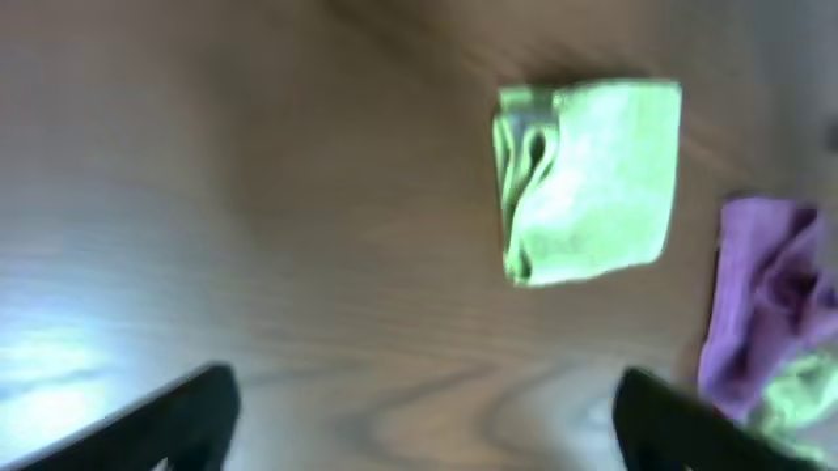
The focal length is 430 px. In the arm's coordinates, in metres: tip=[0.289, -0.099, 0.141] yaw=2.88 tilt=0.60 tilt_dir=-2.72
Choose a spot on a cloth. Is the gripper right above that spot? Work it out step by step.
Cloth: at (585, 138)
Going straight down, the gripper lands at: (288, 276)
Gap right in the image ≈ 0.200 m
Gap up in the image ≈ 0.085 m
Image right, in the arm's axes = (cos(yaw), sin(yaw)) = (cos(2.88), sin(2.88)) = (-0.966, 0.259)
Image up, in the arm's axes = (-sin(yaw), cos(yaw)) = (-0.259, -0.966)
Move = gap right × image right + gap up × image up = 0.200 × (-0.966, 0.259) + 0.085 × (-0.259, -0.966) = (-0.215, -0.030) m
Target = tip + move = (0.289, -0.099) + (-0.215, -0.030) = (0.074, -0.129) m
Length of the move = √((-0.215)² + (-0.030)²) = 0.217 m
Lined up (within 0.02 m)? 0.217 ≥ 0.02, so no
